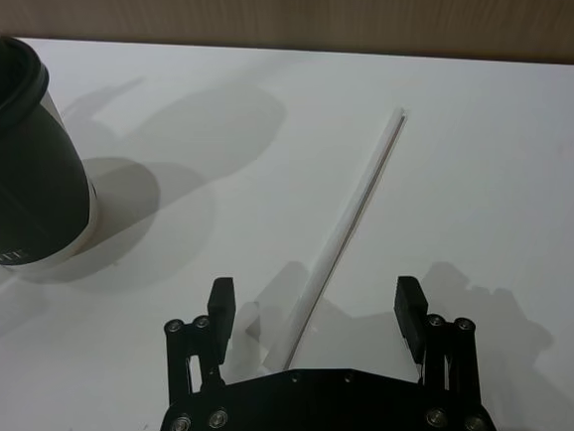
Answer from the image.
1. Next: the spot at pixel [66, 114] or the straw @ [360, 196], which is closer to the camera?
The straw @ [360, 196]
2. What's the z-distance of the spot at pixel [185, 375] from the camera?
5.2 in
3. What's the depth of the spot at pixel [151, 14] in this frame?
13.3 in
